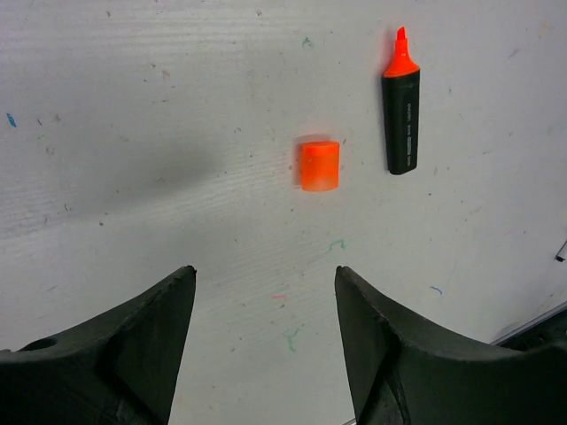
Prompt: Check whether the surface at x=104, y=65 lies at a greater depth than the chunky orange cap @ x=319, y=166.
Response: no

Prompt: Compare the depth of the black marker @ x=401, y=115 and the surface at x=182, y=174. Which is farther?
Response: the black marker @ x=401, y=115

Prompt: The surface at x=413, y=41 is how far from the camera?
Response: 23.8 cm

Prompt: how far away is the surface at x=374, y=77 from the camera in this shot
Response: 23.5 cm

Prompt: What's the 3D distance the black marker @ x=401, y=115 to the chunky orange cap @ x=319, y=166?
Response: 7.1 cm

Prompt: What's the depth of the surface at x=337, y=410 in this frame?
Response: 35.9 cm

